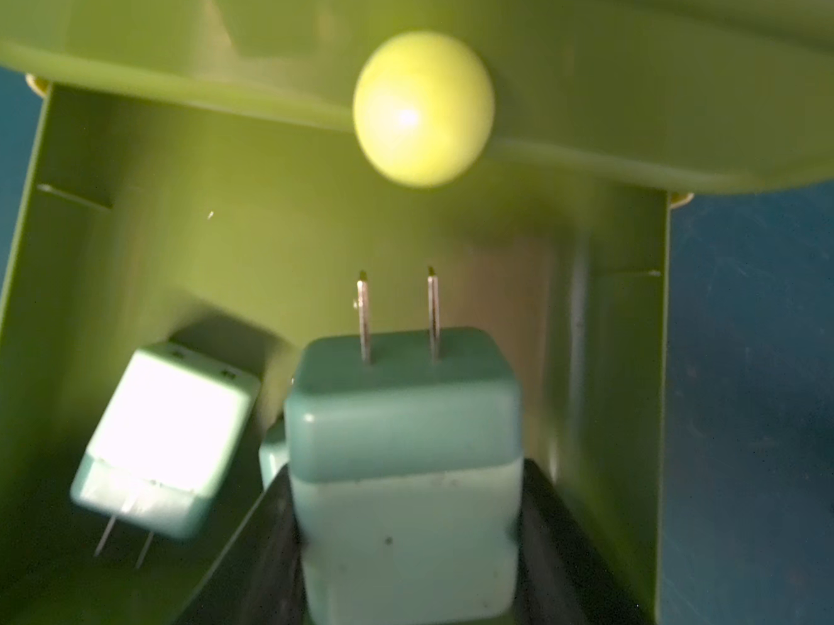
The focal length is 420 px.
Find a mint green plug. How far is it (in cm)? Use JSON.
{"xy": [403, 457], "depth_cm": 7.1}
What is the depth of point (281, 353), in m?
0.17
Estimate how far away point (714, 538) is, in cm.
18.8
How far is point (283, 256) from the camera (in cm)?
17.0
